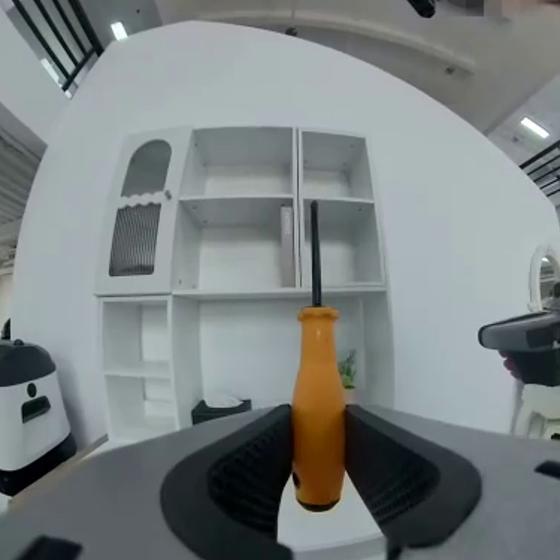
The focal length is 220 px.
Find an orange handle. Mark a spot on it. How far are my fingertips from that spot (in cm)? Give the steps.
Where the fingertips would meet: at (327, 402), depth ≈ 11.0 cm
Orange handle: at (317, 403), depth ≈ 10.7 cm
Forward = object depth - fingertip depth = 10.7 - 11.0 = -0.3 cm
Right of the fingertips ≈ -0.5 cm
Down from the fingertips ≈ -0.1 cm
Straight-line distance = √(forward² + right² + down²) = √((-0.3)² + (-0.5)² + (-0.1)²) = 0.6 cm
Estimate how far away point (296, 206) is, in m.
0.704
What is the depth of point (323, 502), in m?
0.098
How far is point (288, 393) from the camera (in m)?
0.879
